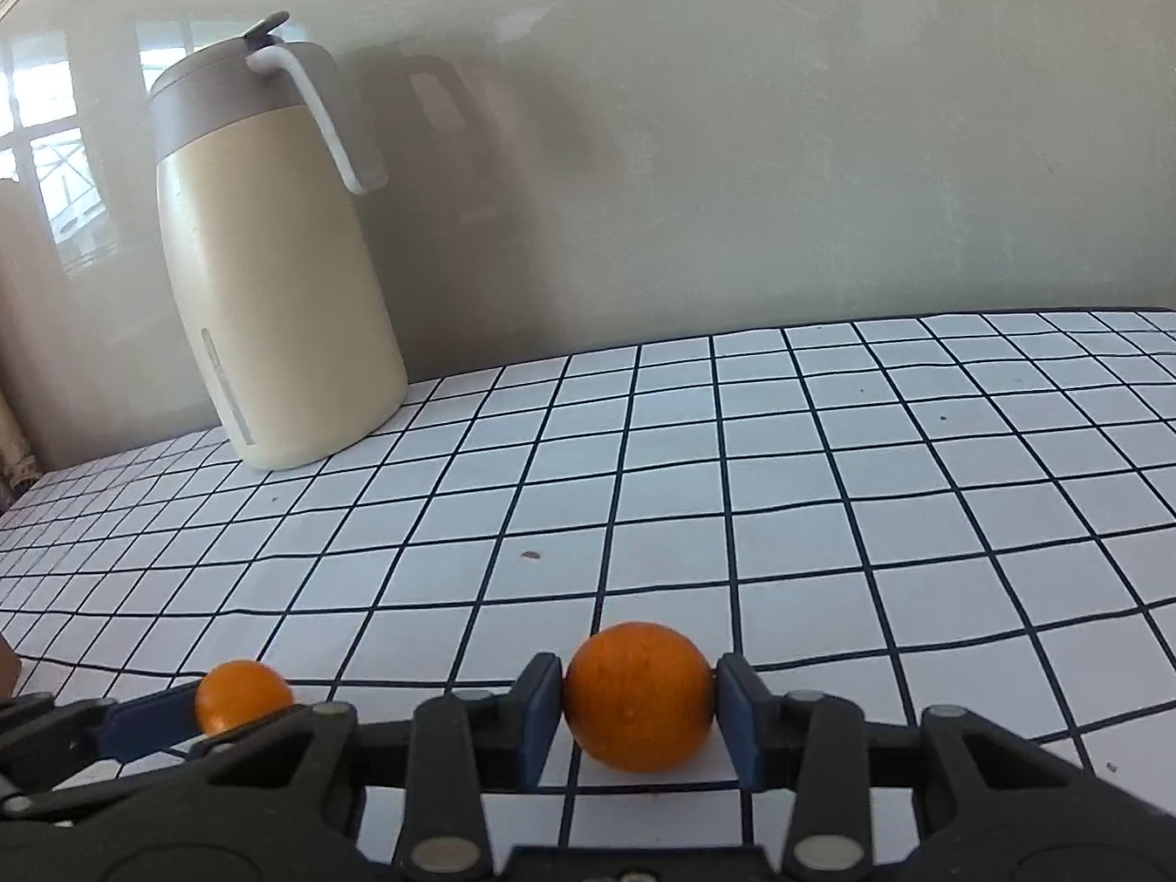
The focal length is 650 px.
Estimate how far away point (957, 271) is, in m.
0.40
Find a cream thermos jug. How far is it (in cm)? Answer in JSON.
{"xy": [264, 137], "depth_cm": 27.4}
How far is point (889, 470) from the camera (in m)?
0.26
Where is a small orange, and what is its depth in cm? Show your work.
Position in the image: (638, 687)
Endpoints: (638, 622), (638, 772)
Span in pixels = 772 - 622 = 150 px
True span: about 3.2 cm
Depth = focal length * true span / span in pixels = 650 * 3.2 / 150 = 13.9 cm
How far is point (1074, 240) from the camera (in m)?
0.37
